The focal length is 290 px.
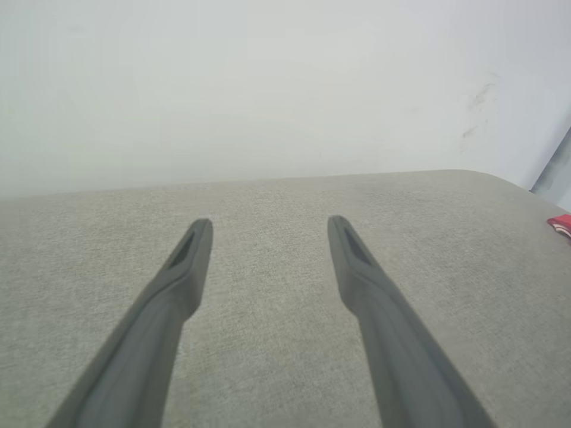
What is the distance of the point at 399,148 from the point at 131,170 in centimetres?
56.6

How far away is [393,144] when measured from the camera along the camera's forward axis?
0.670 meters

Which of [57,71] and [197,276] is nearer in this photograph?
[197,276]

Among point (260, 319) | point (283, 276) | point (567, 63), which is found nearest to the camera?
point (260, 319)

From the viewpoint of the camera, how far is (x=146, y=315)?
68mm

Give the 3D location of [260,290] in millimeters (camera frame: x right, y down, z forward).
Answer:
(-19, 60, 229)

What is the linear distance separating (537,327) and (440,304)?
84 millimetres

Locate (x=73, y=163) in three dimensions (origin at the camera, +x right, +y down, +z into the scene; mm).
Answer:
(-333, -80, 448)

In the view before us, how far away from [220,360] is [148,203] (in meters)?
0.209

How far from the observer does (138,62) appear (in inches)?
16.08

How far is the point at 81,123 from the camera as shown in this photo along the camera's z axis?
423 mm

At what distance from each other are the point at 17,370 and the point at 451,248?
36.5 centimetres

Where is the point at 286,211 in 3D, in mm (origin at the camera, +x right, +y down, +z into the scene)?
(1, -3, 333)

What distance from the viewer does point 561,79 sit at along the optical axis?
0.748 meters

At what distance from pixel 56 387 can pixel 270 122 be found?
46.7 centimetres

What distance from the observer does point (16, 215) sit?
0.281m

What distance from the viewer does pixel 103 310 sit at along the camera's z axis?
0.196 metres

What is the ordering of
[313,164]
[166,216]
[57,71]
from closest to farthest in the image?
[166,216], [57,71], [313,164]

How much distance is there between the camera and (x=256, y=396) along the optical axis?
0.544ft

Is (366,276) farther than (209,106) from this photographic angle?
No

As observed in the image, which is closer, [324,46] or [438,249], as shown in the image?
[438,249]

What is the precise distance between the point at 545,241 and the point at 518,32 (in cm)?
55.8

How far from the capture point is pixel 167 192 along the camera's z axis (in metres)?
0.351
